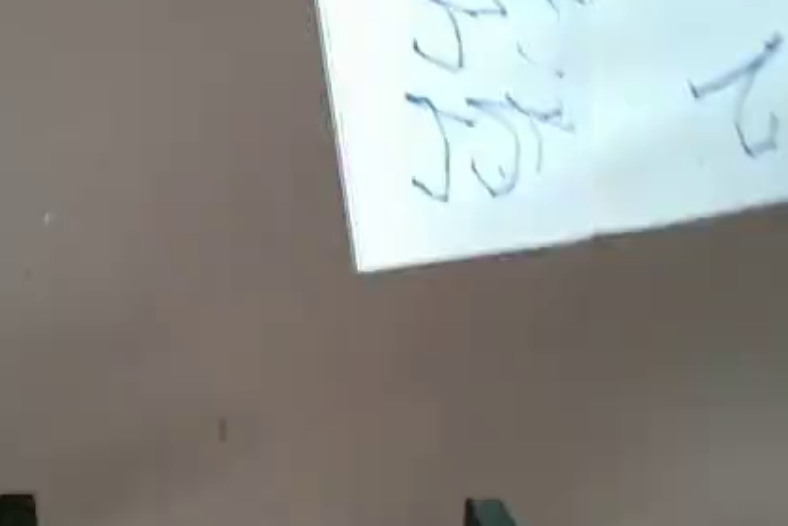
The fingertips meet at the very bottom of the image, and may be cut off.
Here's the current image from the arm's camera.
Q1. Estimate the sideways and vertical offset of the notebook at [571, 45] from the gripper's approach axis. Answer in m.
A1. right: 0.162 meters, up: 0.146 meters

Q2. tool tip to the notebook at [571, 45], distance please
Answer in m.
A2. 0.354 meters

